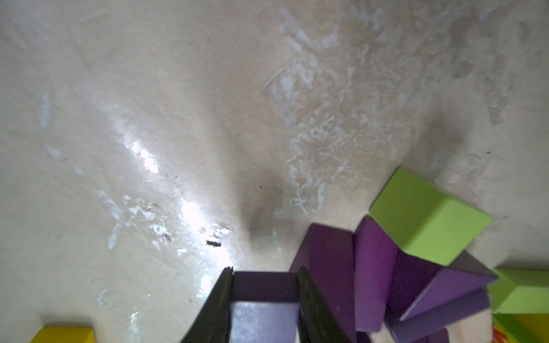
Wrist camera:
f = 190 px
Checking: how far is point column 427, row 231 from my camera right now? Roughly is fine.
About 8 cm.
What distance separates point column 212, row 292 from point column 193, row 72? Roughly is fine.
About 8 cm apart.
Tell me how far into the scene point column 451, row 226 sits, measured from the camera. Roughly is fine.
The camera is 8 cm from point column 451, row 226.
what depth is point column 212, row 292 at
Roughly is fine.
About 8 cm from the camera.
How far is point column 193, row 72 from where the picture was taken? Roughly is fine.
It's 8 cm away.
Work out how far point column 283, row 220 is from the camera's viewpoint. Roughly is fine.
Maybe 11 cm.
